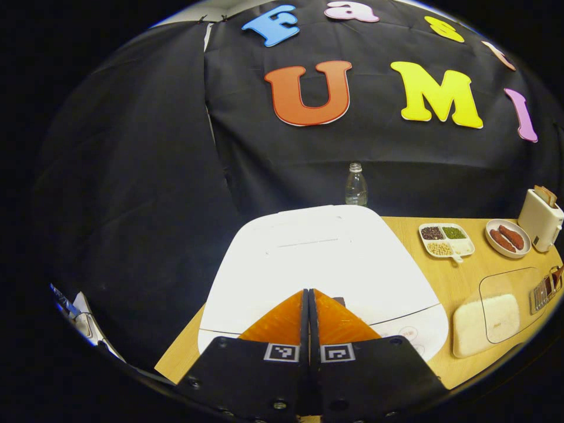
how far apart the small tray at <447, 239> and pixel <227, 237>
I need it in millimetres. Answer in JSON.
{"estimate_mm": 813}

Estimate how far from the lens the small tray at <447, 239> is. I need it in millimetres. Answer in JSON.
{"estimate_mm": 339}

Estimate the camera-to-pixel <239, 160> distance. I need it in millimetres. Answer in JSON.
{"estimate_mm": 733}

